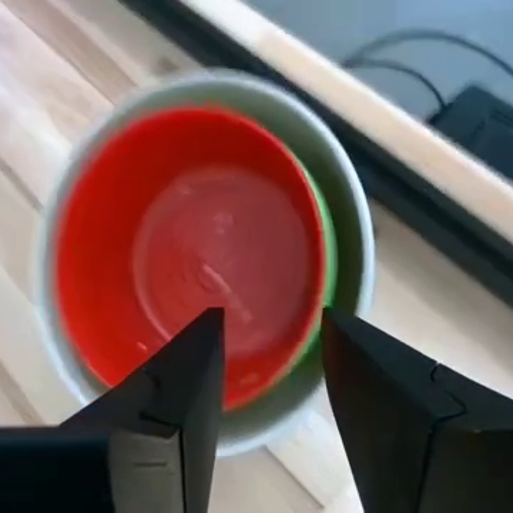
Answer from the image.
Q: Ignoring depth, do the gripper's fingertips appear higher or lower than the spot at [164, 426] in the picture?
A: Higher
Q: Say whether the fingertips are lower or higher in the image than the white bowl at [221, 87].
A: Lower
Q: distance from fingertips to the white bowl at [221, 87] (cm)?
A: 11.4
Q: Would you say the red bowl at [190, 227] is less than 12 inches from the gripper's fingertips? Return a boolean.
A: True
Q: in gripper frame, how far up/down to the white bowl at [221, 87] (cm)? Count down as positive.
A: -5.4
